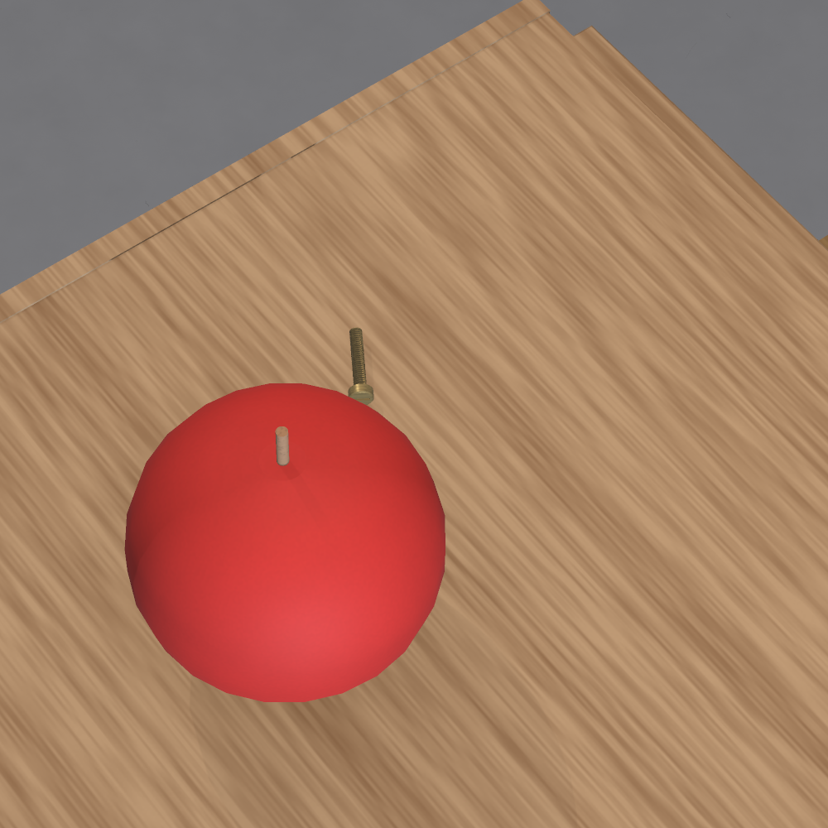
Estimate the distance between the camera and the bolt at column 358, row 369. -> about 0.660 m
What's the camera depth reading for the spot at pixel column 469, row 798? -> about 0.604 m
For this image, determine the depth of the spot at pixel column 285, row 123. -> about 2.130 m
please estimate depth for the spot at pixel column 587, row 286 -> about 0.680 m
